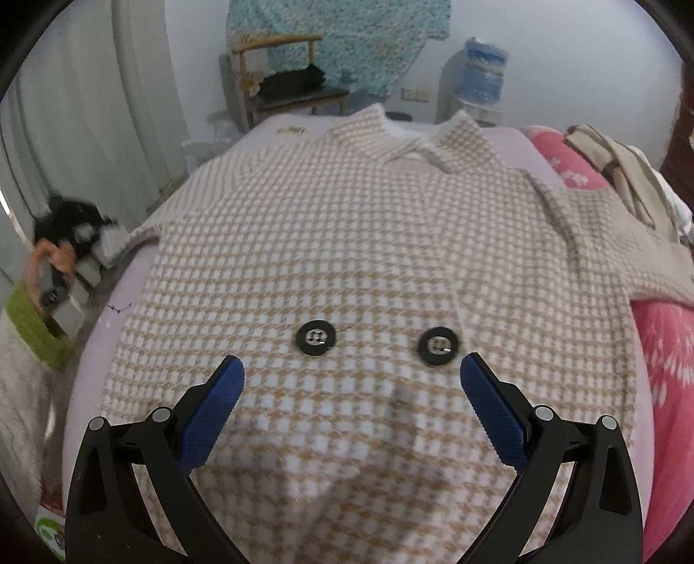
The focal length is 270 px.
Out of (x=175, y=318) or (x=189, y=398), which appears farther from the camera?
(x=175, y=318)

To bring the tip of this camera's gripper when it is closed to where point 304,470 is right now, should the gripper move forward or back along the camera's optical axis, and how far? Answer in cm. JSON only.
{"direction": "back", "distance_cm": 2.7}

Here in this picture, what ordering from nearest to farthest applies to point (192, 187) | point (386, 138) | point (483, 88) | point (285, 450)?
point (285, 450), point (192, 187), point (386, 138), point (483, 88)

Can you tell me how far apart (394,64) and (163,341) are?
172.7cm

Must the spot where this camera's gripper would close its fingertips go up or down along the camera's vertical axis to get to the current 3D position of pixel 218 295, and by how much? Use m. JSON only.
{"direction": "up", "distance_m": 0.028}

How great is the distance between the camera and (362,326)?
178 millimetres

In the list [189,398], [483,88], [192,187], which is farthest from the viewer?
[483,88]

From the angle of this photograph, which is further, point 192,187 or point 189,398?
point 192,187

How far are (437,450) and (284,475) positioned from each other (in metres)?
0.083

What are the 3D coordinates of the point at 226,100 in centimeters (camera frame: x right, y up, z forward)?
(-82.8, 119.3, 126.6)

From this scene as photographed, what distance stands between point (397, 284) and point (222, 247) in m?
0.164

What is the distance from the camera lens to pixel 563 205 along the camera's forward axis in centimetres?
24.2

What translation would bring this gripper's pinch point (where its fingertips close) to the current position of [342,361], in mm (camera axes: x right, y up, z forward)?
(-9, -10, 31)

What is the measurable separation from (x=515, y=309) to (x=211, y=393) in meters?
0.213

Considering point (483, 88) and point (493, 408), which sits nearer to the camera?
point (493, 408)

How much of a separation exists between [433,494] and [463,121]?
440 millimetres

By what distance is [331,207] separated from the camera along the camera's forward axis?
0.262 meters

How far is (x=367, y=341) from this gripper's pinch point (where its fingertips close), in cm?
4.2

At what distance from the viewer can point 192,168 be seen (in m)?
1.122

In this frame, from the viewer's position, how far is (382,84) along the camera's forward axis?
1.265m

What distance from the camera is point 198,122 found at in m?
1.108

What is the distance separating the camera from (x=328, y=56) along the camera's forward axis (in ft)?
3.779

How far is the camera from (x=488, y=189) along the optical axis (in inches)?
11.51

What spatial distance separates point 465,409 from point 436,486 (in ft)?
0.162

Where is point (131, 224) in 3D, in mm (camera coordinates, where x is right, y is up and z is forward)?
(-1095, 294, 938)

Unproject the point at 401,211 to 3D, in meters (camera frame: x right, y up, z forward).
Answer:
(0.046, 0.074, 0.258)

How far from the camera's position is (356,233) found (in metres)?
0.235
